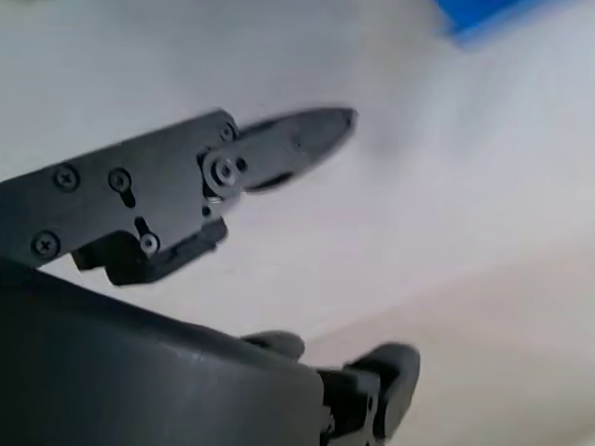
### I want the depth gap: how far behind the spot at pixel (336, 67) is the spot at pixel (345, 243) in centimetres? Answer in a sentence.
Depth-wise, the spot at pixel (345, 243) exceeds the spot at pixel (336, 67) by 14.8 centimeters.

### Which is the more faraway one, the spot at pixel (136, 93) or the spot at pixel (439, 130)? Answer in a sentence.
Between the spot at pixel (136, 93) and the spot at pixel (439, 130), the greater distance from the camera belongs to the spot at pixel (439, 130).

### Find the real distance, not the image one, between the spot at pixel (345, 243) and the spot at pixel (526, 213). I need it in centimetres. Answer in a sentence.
As the crow flies, the spot at pixel (345, 243) to the spot at pixel (526, 213) is 26.2 centimeters.

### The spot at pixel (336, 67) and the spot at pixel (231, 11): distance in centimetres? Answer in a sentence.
A straight line from the spot at pixel (336, 67) to the spot at pixel (231, 11) would be 8.6 centimeters long.

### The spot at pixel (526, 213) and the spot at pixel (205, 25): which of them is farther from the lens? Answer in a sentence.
As for the spot at pixel (526, 213) and the spot at pixel (205, 25), the farther away is the spot at pixel (526, 213).

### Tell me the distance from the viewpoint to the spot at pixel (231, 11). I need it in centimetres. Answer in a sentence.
The distance between the lens and the spot at pixel (231, 11) is 27.2 centimeters.

